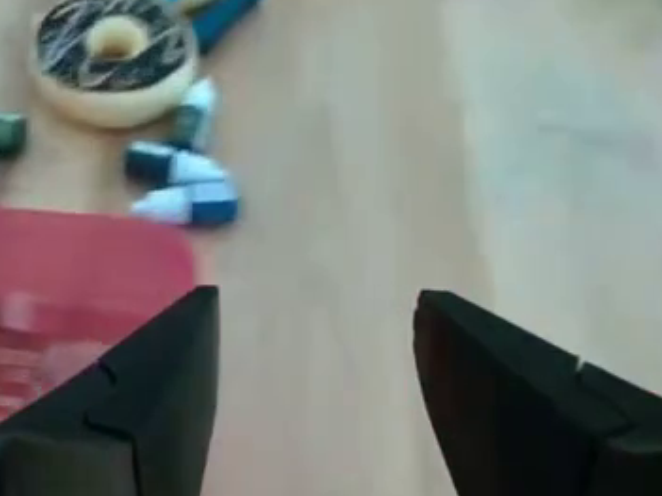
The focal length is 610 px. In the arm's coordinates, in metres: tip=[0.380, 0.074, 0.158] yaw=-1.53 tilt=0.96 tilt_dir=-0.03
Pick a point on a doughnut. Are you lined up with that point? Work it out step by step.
Doughnut: pixel (115, 44)
Where the gripper would land if it went straight down: (240, 474)
Gap right in the image ≈ -0.070 m
Gap up in the image ≈ 0.194 m
Image right, in the arm's axes = (cos(yaw), sin(yaw)) = (cos(-1.53), sin(-1.53)) = (0.041, -0.999)
Image up, in the arm's axes = (-sin(yaw), cos(yaw)) = (0.999, 0.041)
Move = gap right × image right + gap up × image up = -0.070 × (0.041, -0.999) + 0.194 × (0.999, 0.041) = (0.191, 0.078) m
New position = tip + move = (0.380, 0.074) + (0.191, 0.078) = (0.571, 0.152) m
Distance to move = √(0.191² + 0.078²) = 0.206 m
Lined up (within 0.02 m)? 0.206 ≥ 0.02, so no
